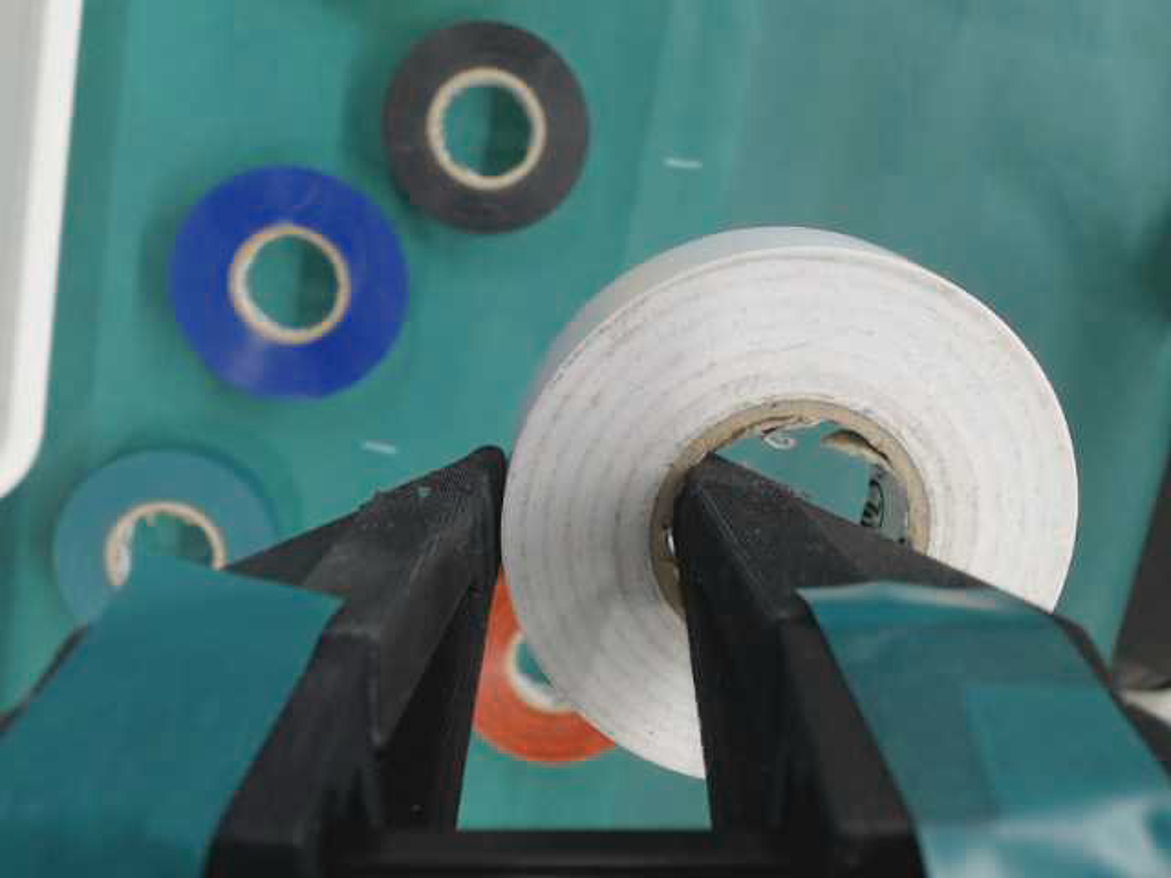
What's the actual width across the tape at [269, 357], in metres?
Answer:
0.075m.
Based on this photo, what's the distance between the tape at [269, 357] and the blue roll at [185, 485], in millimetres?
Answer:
52mm.
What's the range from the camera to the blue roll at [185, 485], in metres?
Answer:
0.393m.
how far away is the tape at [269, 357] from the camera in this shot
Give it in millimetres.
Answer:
389mm.
